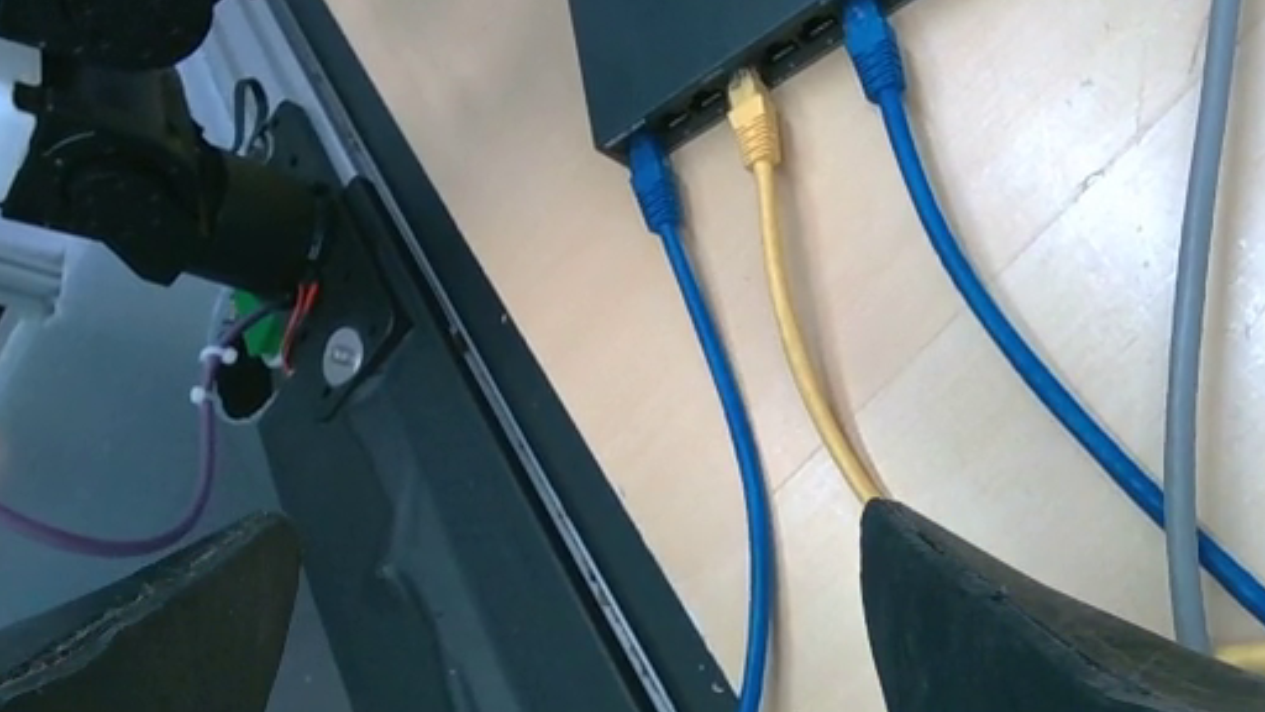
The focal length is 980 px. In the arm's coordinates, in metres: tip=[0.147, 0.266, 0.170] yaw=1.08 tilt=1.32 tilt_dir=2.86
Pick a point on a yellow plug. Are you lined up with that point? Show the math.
Yellow plug: at (749, 110)
Going straight down, the gripper lands at: (950, 623)
Error right in the image ~ -0.031 m
Error up in the image ~ 0.160 m
Image right, in the arm's axes = (cos(yaw), sin(yaw)) = (cos(1.08), sin(1.08)) = (0.471, 0.882)
Image up, in the arm's axes = (-sin(yaw), cos(yaw)) = (-0.882, 0.471)
Move = error right * image right + error up * image up = -0.031 * (0.471, 0.882) + 0.160 * (-0.882, 0.471) = (-0.156, 0.048) m
Target = tip + move = (0.147, 0.266) + (-0.156, 0.048) = (-0.009, 0.314) m
Distance to move = sqrt((-0.156)**2 + 0.048**2) = 0.163 m
Lined up (within 0.02 m)? 0.163 >= 0.02, so no
